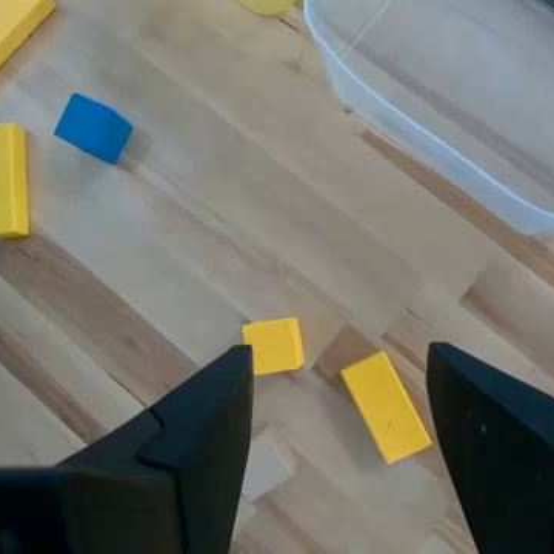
Operator: If the robot collected items in top-down order as shown in the photo, which of the blue block at (x=93, y=128) or the yellow block at (x=373, y=382) would be collected earlier?
Robot: the blue block
Operator: Which half of a mirrored copy of this photo contains the yellow block at (x=373, y=382), left or right?
Robot: left
Operator: Splitting the image with a vertical line between the yellow block at (x=373, y=382) and the blue block at (x=93, y=128), is the blue block at (x=93, y=128) in the left or right part?
Robot: left
Operator: Scanning this photo from top to bottom, which of the blue block at (x=93, y=128) or the yellow block at (x=373, y=382) do you reach last?
Robot: the yellow block
